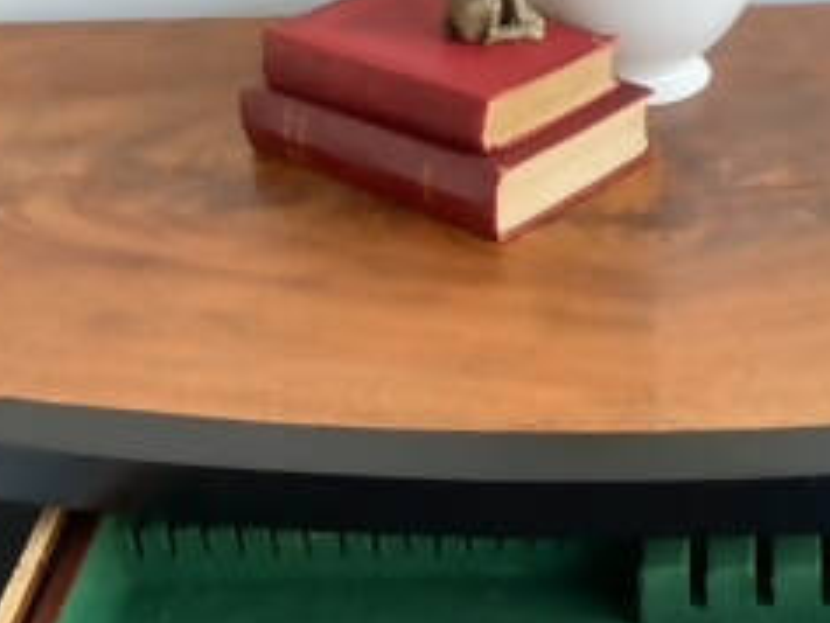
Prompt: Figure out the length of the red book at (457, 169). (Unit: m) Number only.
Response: 0.21

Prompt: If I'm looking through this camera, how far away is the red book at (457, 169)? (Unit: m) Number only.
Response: 1.33

